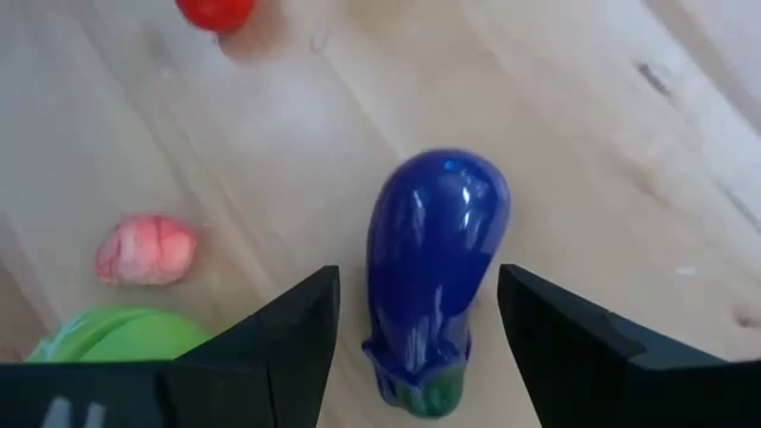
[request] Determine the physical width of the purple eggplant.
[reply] 28 millimetres.
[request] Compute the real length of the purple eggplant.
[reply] 70 millimetres.
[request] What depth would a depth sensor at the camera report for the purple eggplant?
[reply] 91 millimetres.
